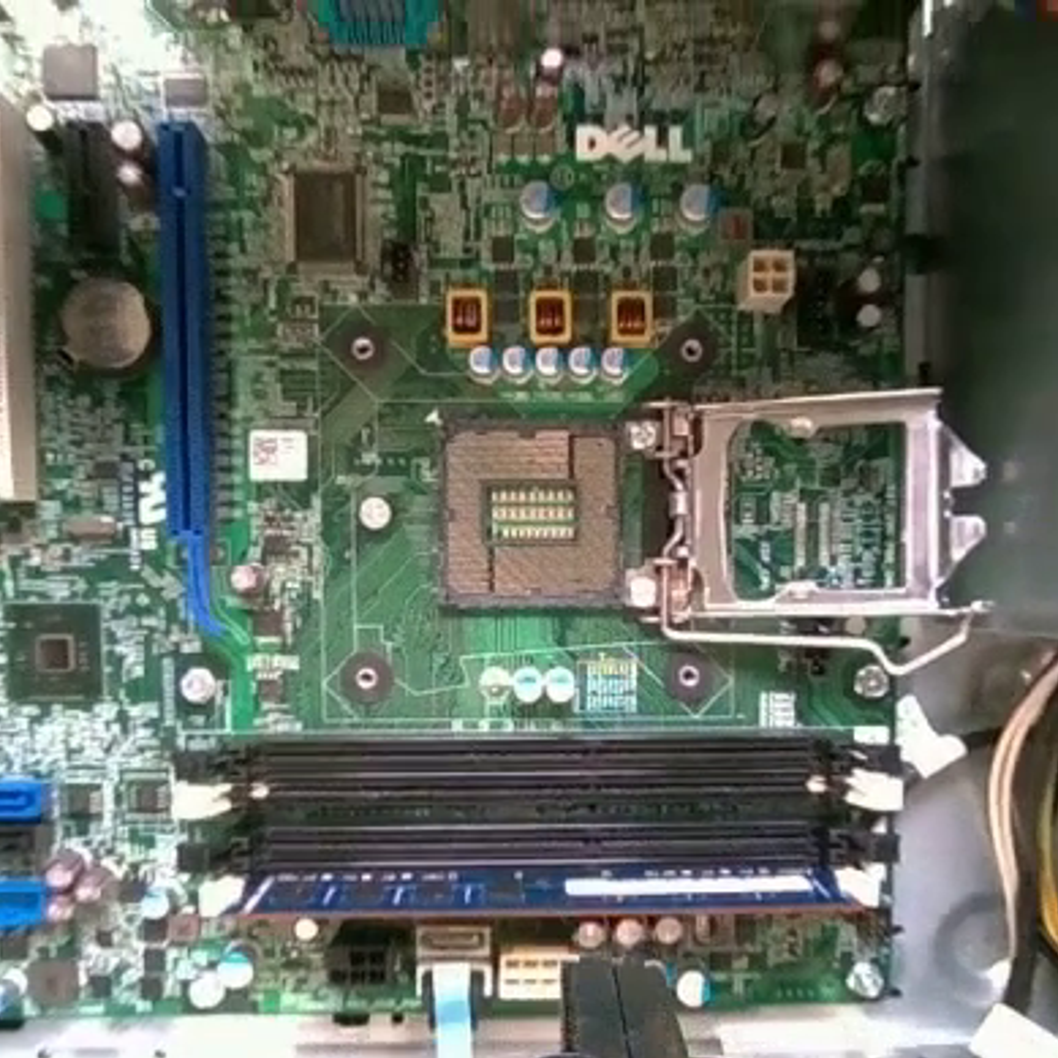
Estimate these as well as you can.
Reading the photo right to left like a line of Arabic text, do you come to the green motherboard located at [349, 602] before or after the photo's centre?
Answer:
after
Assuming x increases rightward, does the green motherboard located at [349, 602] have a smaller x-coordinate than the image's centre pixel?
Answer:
yes
